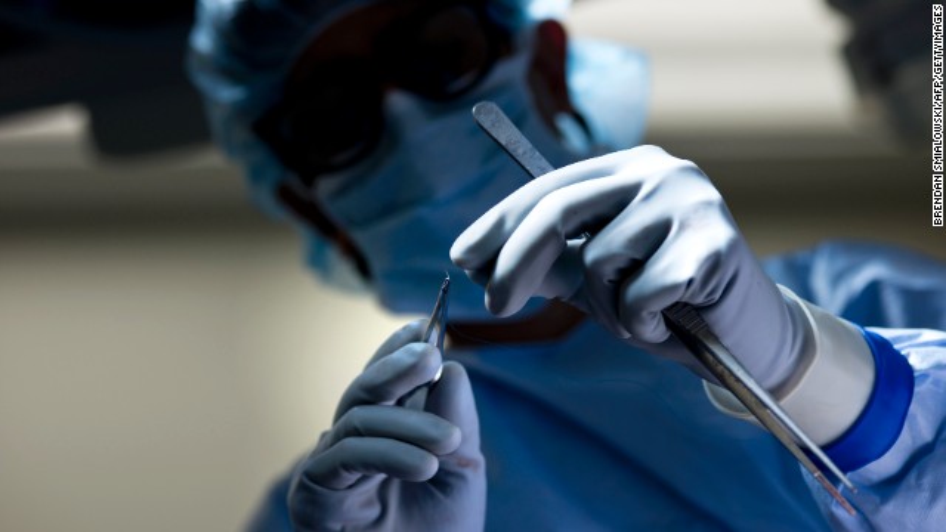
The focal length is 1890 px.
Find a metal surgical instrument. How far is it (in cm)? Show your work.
Position in the image: (689, 327)
Opposite edges: (476, 105), (852, 513)
Apparent span = √((852 - 476)² + (513 - 105)²) = 555 px
Physical span ≈ 23.0 cm
Depth = focal length · physical span / apparent span = 1890 · 23.0 / 555 = 78.3 cm
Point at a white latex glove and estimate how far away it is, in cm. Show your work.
Position in the image: (634, 259)
Opposite edges: (484, 215), (797, 312)
Apparent span = √((797 - 484)² + (312 - 215)²) = 328 px
Physical span ≈ 13.8 cm
Depth = focal length · physical span / apparent span = 1890 · 13.8 / 328 = 79.5 cm
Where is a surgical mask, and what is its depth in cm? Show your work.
Position in the image: (435, 189)
Opposite edges: (373, 284), (529, 50)
Apparent span = √((529 - 373)² + (284 - 50)²) = 281 px
Physical span ≈ 16.8 cm
Depth = focal length · physical span / apparent span = 1890 · 16.8 / 281 = 113.0 cm
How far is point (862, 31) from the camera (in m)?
1.264
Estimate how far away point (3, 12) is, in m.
1.356
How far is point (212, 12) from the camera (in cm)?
123.6
